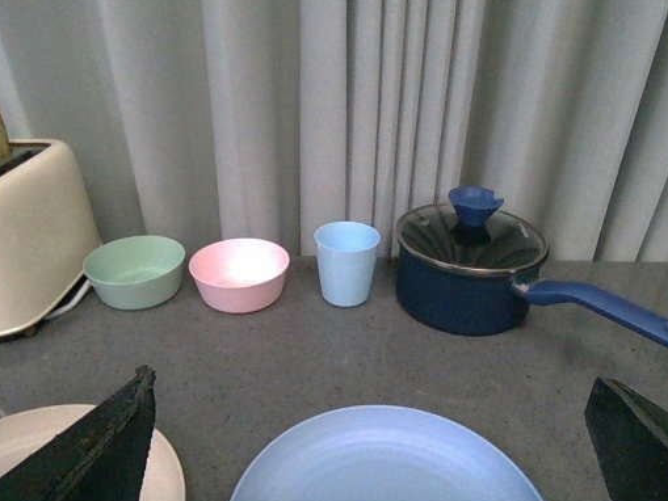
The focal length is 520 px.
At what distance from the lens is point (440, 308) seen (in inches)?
22.37

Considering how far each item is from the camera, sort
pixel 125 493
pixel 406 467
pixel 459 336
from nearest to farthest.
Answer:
pixel 125 493 < pixel 406 467 < pixel 459 336

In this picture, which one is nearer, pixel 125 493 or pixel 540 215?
pixel 125 493

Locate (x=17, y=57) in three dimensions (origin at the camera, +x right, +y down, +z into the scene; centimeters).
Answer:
(-36.0, -22.1, 59.4)

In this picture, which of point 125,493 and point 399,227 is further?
point 399,227

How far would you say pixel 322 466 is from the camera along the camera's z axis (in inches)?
15.78

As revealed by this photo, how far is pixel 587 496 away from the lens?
395 mm

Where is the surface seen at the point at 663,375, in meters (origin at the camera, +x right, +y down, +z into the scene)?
(0.331, 0.126, 0.522)

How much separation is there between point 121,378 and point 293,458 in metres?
0.207

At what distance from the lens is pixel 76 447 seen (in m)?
0.074

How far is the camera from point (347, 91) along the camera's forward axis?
0.617 m

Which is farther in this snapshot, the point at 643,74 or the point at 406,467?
the point at 643,74

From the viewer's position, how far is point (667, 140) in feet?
2.132

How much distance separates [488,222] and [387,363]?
22.0 centimetres

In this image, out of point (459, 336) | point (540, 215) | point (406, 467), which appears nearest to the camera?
point (406, 467)

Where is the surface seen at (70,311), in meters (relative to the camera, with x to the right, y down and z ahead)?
(-0.306, 0.071, 0.594)

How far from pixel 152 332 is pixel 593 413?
53.3 cm

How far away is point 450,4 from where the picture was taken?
56.2cm

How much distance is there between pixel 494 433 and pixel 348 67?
41.9cm

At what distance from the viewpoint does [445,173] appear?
2.204 feet

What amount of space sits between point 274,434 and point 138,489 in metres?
0.371

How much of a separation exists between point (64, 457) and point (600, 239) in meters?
0.797

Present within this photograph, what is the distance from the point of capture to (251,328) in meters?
0.576
